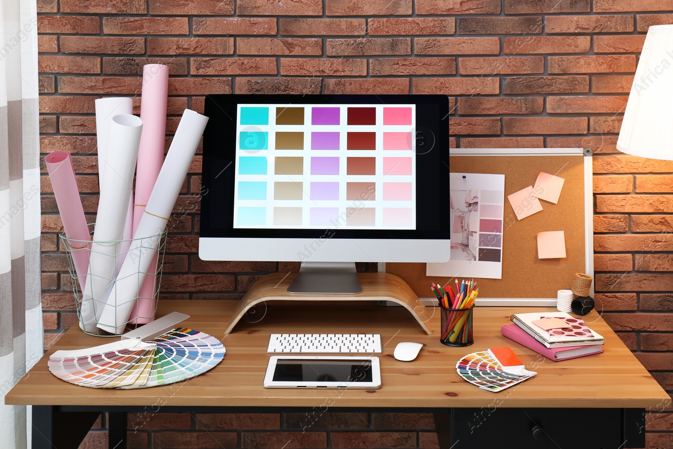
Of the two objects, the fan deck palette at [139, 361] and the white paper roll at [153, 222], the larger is the white paper roll.
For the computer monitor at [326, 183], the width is 0.63 metres.
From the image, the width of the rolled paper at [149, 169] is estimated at 0.06 metres.
